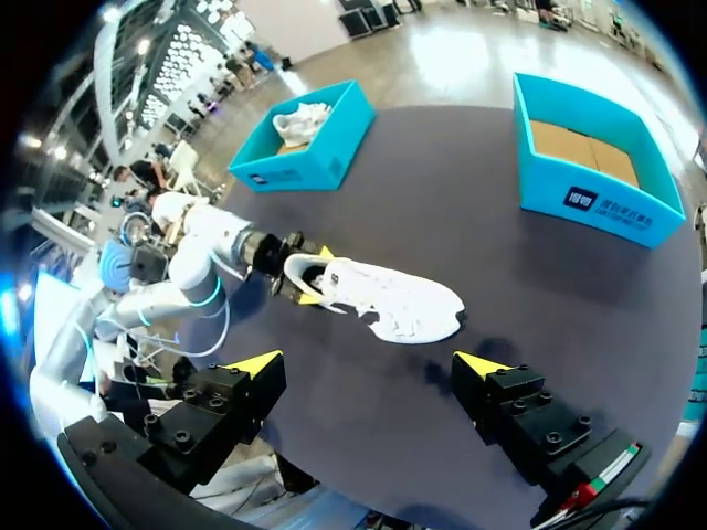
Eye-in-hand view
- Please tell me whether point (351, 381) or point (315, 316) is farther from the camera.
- Point (315, 316)
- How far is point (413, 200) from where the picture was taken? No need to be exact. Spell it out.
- Forty-five centimetres
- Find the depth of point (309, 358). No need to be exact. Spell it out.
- Forty-three centimetres
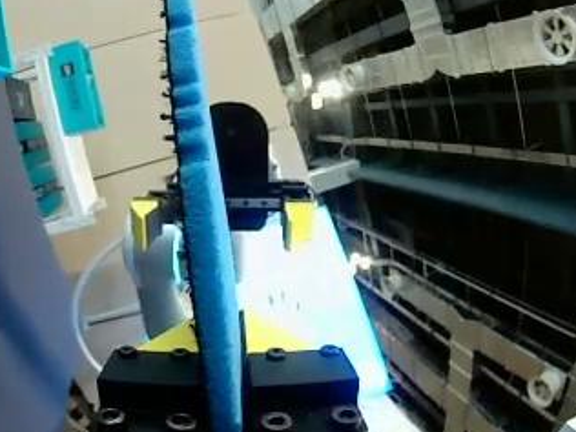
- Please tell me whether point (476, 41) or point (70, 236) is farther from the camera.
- Point (476, 41)
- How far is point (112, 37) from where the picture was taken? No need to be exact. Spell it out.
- One hundred ninety-five centimetres
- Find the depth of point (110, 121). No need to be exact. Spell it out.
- One hundred ninety-nine centimetres
